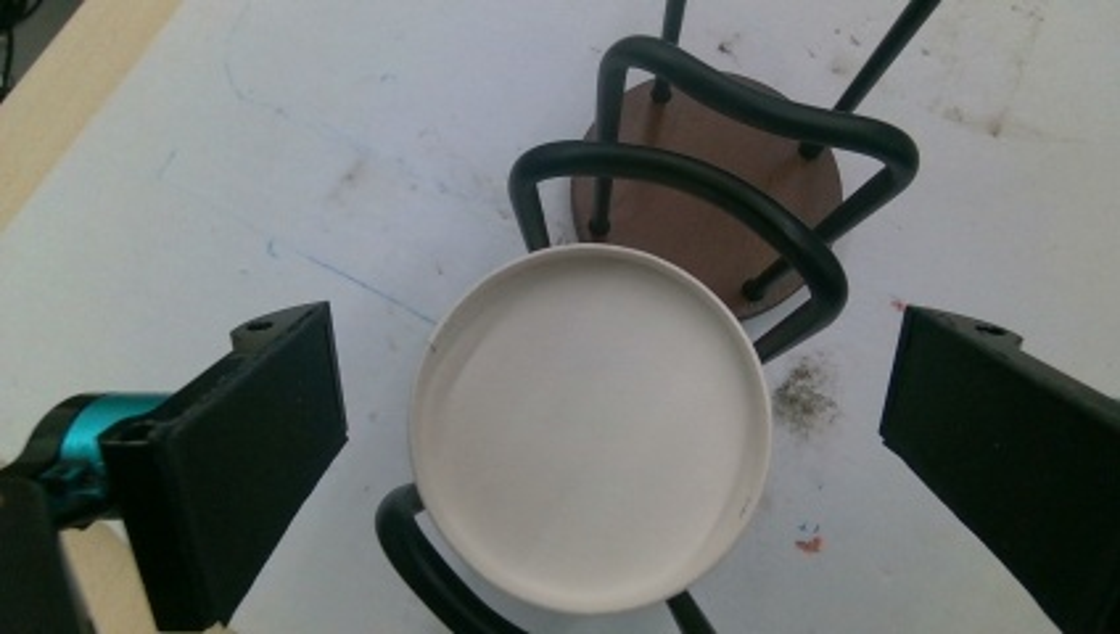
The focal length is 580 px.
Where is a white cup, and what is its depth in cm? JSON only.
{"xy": [590, 426], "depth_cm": 9.0}
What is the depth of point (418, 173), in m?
0.248
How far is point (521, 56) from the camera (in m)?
0.258
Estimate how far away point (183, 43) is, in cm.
27.0
